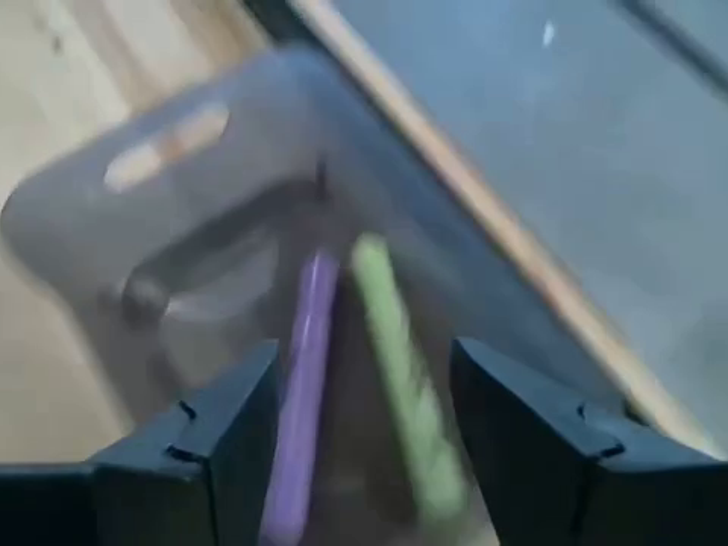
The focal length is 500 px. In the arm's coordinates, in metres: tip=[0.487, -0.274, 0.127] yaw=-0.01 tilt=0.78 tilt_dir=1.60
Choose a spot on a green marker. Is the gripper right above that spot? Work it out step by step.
Green marker: at (404, 364)
Where the gripper would land: (360, 427)
Gap right in the picture ≈ 0.019 m
Gap up in the picture ≈ 0.023 m
Picture right, in the arm's axes = (cos(yaw), sin(yaw)) = (cos(-0.01), sin(-0.01)) = (1.000, -0.010)
Picture up, in the arm's axes = (-sin(yaw), cos(yaw)) = (0.010, 1.000)
Move = gap right · picture right + gap up · picture up = 0.019 · (1.000, -0.010) + 0.023 · (0.010, 1.000) = (0.019, 0.023) m
New position = tip + move = (0.487, -0.274) + (0.019, 0.023) = (0.506, -0.251) m
Distance to move = √(0.019² + 0.023²) = 0.030 m
Lined up (within 0.02 m)? 0.030 ≥ 0.02, so no
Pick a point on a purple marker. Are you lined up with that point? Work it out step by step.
Purple marker: at (304, 364)
Where the gripper would land: (360, 427)
Gap right in the picture ≈ -0.023 m
Gap up in the picture ≈ 0.024 m
Picture right, in the arm's axes = (cos(yaw), sin(yaw)) = (cos(-0.01), sin(-0.01)) = (1.000, -0.010)
Picture up, in the arm's axes = (-sin(yaw), cos(yaw)) = (0.010, 1.000)
Move = gap right · picture right + gap up · picture up = -0.023 · (1.000, -0.010) + 0.024 · (0.010, 1.000) = (-0.023, 0.024) m
New position = tip + move = (0.487, -0.274) + (-0.023, 0.024) = (0.464, -0.250) m
Distance to move = √((-0.023)² + 0.024²) = 0.033 m
Lined up (within 0.02 m)? 0.033 ≥ 0.02, so no
